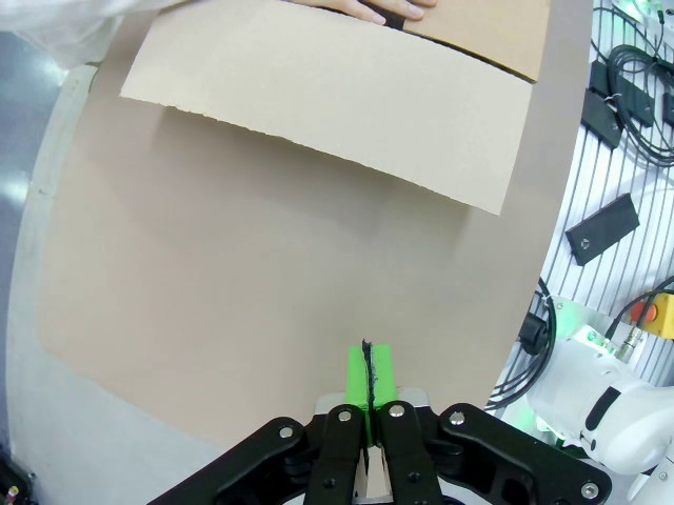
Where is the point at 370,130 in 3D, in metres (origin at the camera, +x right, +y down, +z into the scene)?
(0.028, -0.095, 0.279)

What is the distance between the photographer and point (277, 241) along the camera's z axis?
1.292ft

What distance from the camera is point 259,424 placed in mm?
409

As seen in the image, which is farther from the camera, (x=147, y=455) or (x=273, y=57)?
(x=147, y=455)

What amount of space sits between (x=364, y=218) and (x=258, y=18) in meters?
0.22

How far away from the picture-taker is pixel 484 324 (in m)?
0.39

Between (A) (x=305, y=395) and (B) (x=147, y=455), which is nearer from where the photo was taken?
(A) (x=305, y=395)

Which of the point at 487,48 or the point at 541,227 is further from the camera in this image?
the point at 541,227

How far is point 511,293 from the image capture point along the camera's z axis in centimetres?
38.4

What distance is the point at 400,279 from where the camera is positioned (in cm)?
38.9

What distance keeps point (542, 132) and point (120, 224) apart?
501 mm

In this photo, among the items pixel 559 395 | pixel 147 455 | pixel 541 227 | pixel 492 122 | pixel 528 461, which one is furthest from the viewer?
pixel 147 455

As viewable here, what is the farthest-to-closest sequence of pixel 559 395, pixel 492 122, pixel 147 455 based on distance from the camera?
1. pixel 147 455
2. pixel 559 395
3. pixel 492 122

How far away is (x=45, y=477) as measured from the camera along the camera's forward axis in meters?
1.41

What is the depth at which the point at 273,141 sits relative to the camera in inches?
15.25

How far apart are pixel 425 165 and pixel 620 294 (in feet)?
1.62

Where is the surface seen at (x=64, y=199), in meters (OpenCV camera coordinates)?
(-0.350, -0.073, 0.407)

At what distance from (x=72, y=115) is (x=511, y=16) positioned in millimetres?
1724

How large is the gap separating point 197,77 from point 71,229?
0.28 m

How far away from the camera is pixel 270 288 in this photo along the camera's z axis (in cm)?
39.7

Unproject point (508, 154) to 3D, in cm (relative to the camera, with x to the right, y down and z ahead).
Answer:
(13.7, -8.0, 27.1)

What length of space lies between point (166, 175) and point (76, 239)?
0.16 meters

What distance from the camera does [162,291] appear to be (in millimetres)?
405
